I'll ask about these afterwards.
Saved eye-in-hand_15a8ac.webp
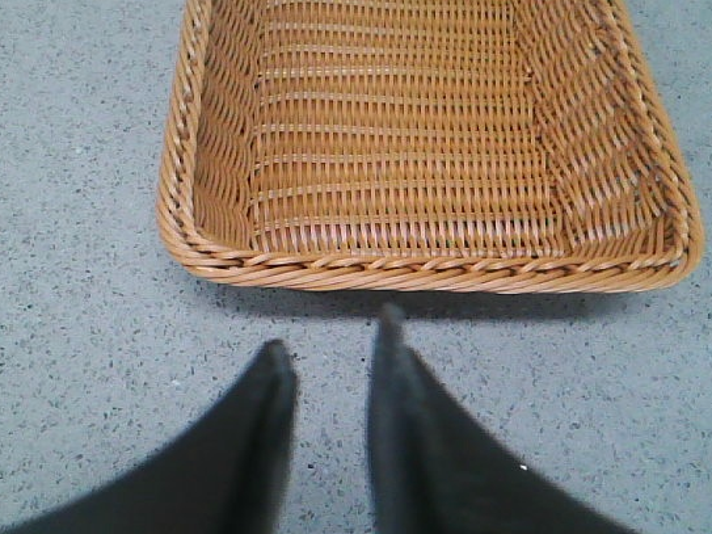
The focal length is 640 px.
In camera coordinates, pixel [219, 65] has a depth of 34.4 centimetres.
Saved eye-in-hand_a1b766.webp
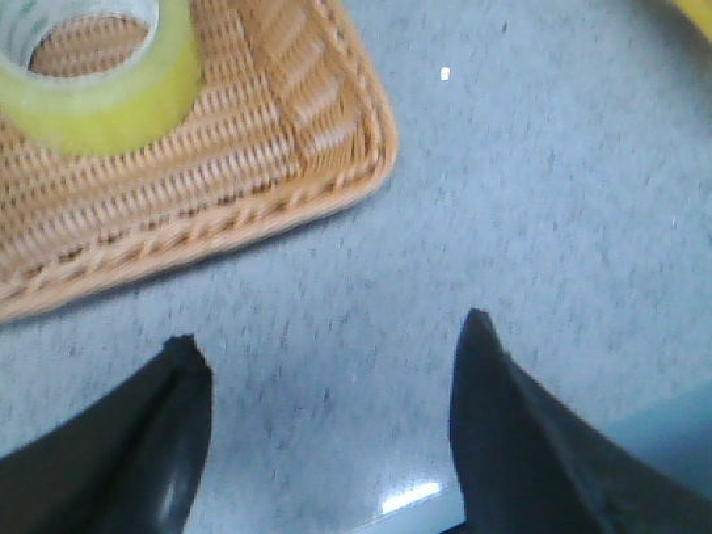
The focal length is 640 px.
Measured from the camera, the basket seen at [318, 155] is 34.7 centimetres away.
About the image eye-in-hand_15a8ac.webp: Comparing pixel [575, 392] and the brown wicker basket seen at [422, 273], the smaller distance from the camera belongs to the brown wicker basket seen at [422, 273].
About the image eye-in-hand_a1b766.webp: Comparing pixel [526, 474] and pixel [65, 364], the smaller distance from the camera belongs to pixel [526, 474].
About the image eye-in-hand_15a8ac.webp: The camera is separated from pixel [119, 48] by 40.6 centimetres.
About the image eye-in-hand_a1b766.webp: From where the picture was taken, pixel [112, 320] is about 33.0 centimetres away.
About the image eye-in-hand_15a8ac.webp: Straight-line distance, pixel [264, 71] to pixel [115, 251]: 14.2 centimetres.
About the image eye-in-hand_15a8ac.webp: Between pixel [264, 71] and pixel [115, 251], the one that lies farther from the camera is pixel [264, 71].
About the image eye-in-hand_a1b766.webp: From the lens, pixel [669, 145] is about 39.2 centimetres away.
